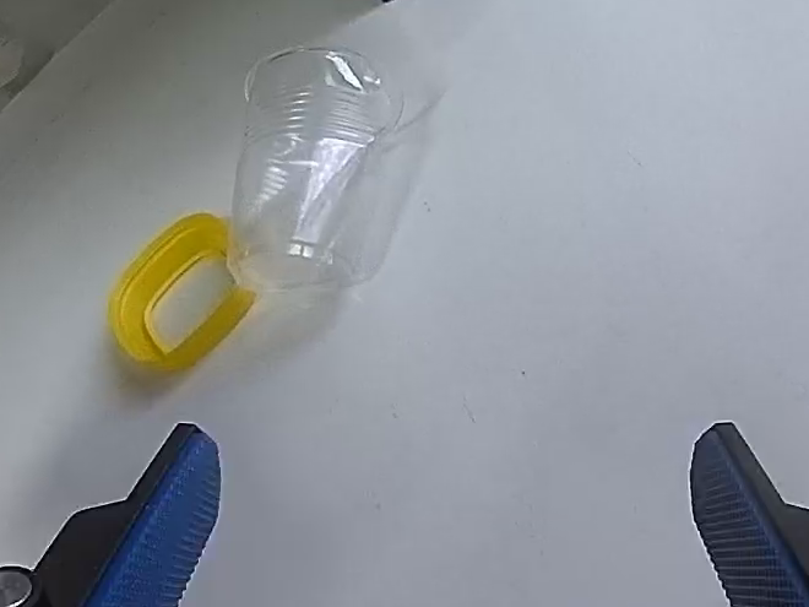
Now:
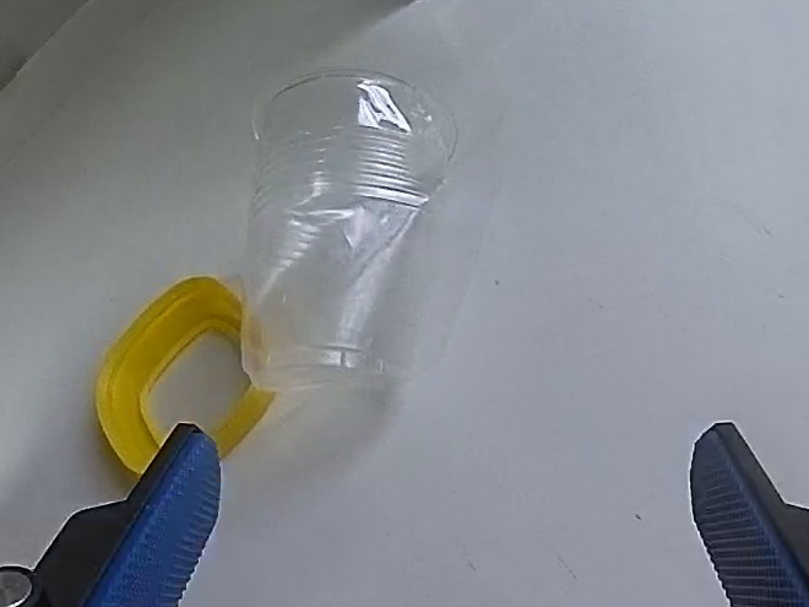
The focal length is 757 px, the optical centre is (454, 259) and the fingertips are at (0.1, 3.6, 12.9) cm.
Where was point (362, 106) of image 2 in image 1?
[328, 72]
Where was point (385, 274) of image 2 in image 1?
[344, 198]
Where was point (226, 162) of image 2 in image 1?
[221, 127]
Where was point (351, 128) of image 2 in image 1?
[319, 88]
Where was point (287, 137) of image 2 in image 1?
[269, 98]
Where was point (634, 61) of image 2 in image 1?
[554, 45]
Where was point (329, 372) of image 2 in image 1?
[296, 272]
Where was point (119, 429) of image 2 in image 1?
[126, 335]
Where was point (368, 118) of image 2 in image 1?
[332, 80]
